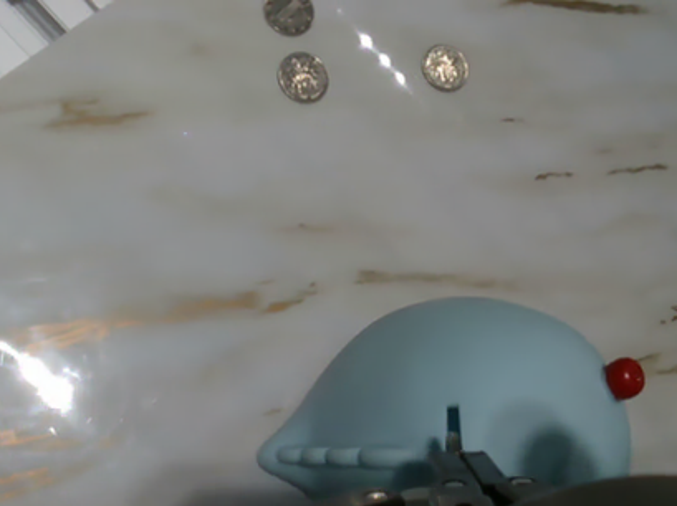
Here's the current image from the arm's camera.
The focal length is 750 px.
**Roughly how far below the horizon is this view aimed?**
approximately 68 degrees

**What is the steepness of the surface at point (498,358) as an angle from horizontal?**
approximately 34 degrees

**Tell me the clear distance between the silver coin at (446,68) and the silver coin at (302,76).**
approximately 5.1 centimeters

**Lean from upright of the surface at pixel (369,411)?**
approximately 19 degrees

